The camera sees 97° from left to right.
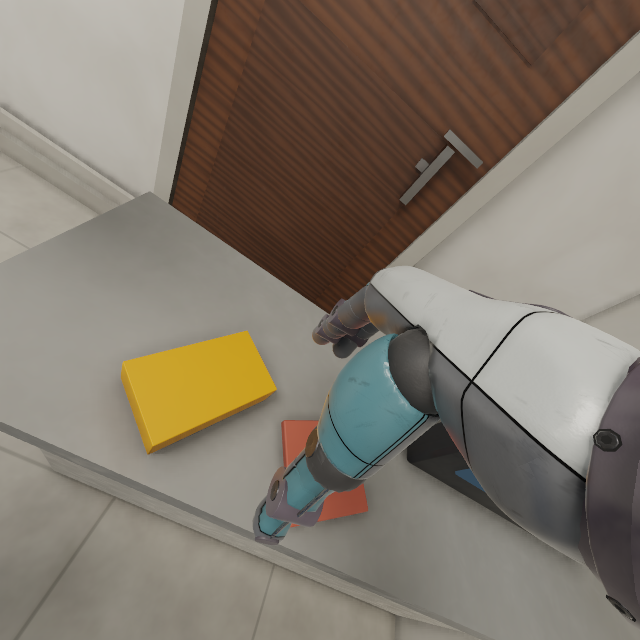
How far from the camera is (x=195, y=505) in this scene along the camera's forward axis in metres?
0.31

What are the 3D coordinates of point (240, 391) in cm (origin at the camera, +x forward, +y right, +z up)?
(36.5, -10.4, -9.3)

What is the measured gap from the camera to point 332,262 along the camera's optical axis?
1.24 meters

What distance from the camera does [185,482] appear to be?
320 mm

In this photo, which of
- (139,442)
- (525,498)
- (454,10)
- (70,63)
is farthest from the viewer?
(70,63)

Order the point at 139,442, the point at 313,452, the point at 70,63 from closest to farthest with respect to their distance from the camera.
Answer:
the point at 313,452, the point at 139,442, the point at 70,63

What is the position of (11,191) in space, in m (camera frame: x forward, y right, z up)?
(1.213, -1.339, 0.558)

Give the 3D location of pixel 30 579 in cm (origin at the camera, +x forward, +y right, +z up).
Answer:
(72.4, -75.0, -67.2)

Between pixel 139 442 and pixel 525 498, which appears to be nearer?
pixel 525 498

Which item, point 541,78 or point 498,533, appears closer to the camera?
point 498,533

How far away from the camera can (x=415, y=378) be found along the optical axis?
89mm

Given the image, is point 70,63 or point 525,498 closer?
point 525,498

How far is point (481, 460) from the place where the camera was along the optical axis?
0.07 meters

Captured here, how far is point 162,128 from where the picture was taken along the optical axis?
3.635 ft

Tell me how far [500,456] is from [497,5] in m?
1.04

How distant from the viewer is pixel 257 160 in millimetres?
1029

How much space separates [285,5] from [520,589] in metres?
1.42

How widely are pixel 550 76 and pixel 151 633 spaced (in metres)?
1.84

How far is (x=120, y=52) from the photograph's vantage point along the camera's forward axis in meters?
0.97

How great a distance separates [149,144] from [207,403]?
1.31 m

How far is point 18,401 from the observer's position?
0.924 feet

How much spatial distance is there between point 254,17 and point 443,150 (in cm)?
65.2

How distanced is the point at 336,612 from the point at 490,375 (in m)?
1.45
